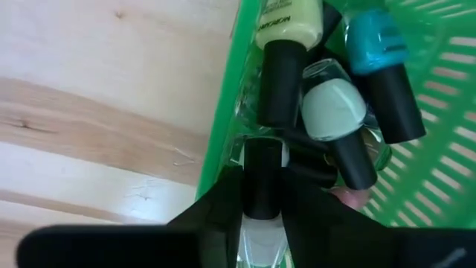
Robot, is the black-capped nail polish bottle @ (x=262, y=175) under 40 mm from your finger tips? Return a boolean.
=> True
